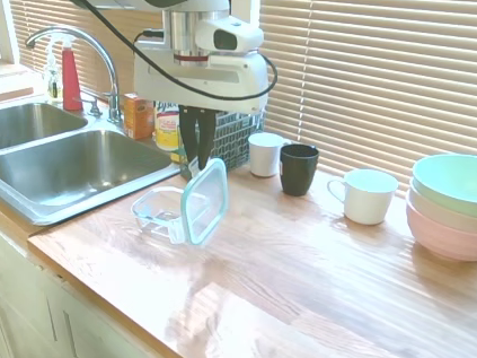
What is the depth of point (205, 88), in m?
0.593
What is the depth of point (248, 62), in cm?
54.0
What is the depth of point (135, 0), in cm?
47.0
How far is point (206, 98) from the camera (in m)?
0.598
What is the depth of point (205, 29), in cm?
53.7
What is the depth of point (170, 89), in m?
0.621
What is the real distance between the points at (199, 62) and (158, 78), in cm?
7.8
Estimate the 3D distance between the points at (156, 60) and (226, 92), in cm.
11.4
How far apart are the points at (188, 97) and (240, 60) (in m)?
0.100
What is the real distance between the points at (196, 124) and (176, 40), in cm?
12.3
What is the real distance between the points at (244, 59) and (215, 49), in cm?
3.7
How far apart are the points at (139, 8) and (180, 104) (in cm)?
16.6
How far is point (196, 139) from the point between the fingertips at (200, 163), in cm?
3.9
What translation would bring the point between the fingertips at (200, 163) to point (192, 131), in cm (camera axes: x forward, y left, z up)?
-3.2, 1.1, 4.3
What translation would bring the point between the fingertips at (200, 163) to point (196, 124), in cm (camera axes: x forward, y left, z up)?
-4.1, 0.4, 5.1
